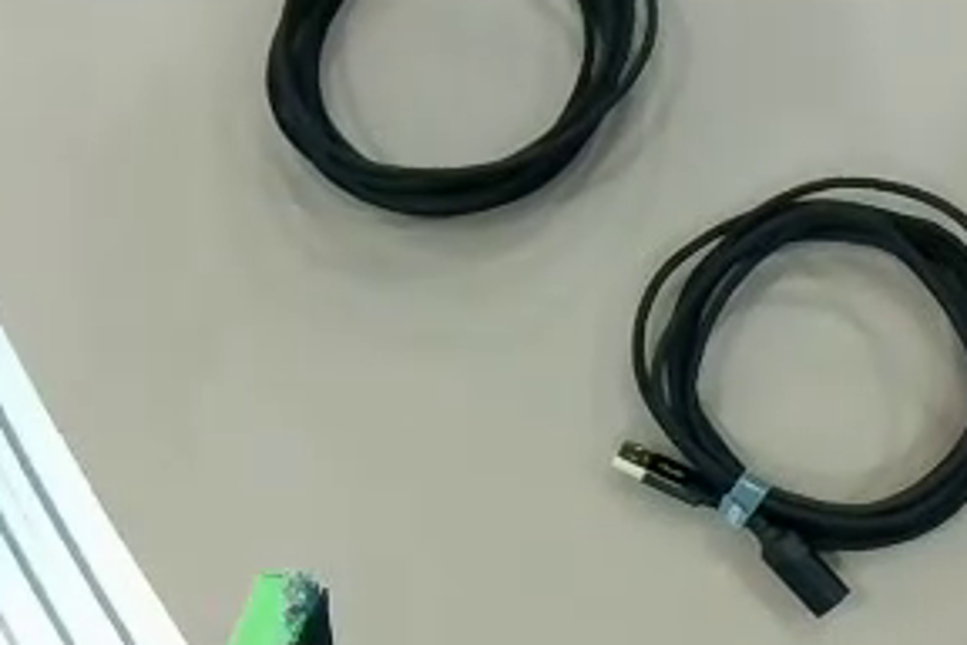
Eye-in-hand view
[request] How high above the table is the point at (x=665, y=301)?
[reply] about 0.0 inches
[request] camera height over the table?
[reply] about 17.1 inches
